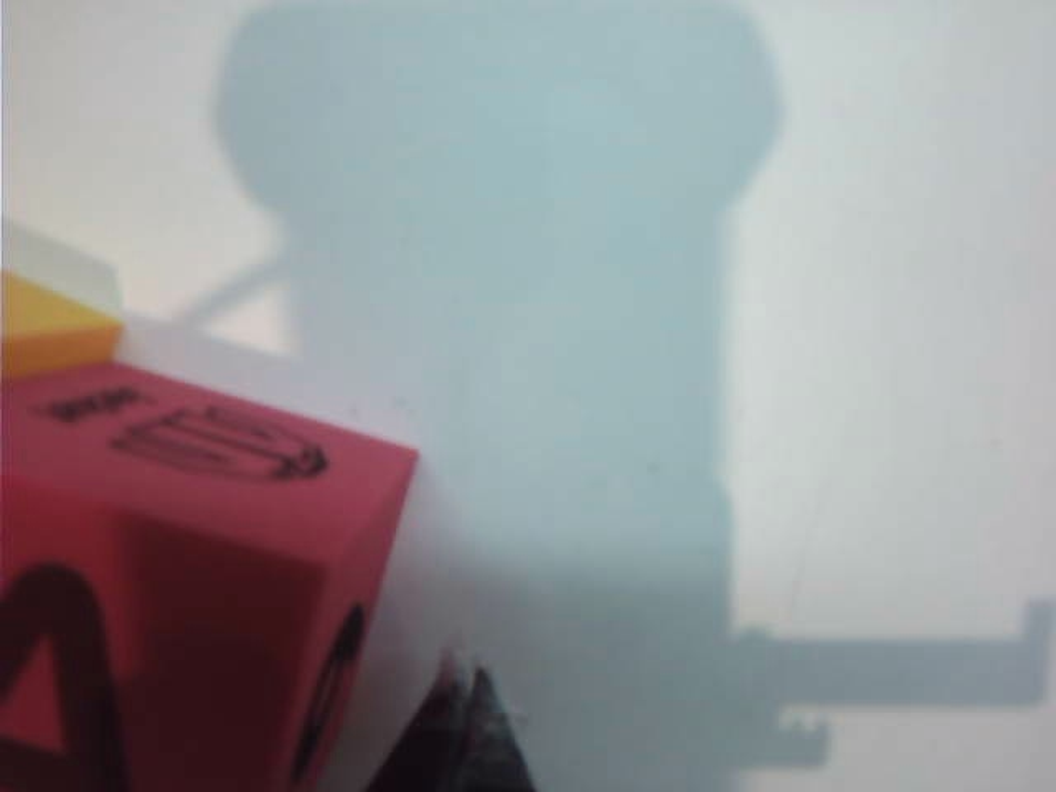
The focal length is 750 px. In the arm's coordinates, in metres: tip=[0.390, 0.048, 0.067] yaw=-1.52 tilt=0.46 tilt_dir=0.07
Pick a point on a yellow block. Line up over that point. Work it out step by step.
Yellow block: at (53, 330)
Spot straight below the gripper: (489, 594)
Gap right in the picture ≈ -0.059 m
Gap up in the picture ≈ 0.043 m
Picture right, in the arm's axes = (cos(yaw), sin(yaw)) = (cos(-1.52), sin(-1.52)) = (0.051, -0.999)
Picture up, in the arm's axes = (-sin(yaw), cos(yaw)) = (0.999, 0.051)
Move = gap right · picture right + gap up · picture up = -0.059 · (0.051, -0.999) + 0.043 · (0.999, 0.051) = (0.040, 0.061) m
Goal = tip + move = (0.390, 0.048) + (0.040, 0.061) = (0.430, 0.109) m
Distance to move = √(0.040² + 0.061²) = 0.073 m
Lined up already (within 0.02 m)? 0.073 ≥ 0.02, so no
